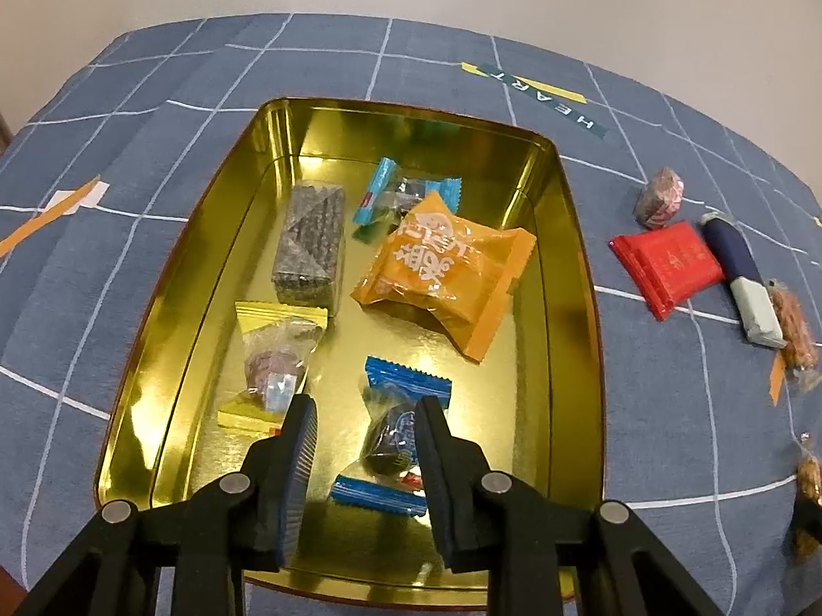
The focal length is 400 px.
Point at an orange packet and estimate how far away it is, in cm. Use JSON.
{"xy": [446, 274], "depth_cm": 17.6}
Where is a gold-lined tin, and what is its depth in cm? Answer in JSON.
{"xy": [571, 229], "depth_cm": 17.3}
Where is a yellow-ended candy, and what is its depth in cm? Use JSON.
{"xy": [274, 365], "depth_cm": 15.8}
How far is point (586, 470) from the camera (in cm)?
12.3
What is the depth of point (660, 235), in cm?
21.9
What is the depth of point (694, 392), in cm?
17.8
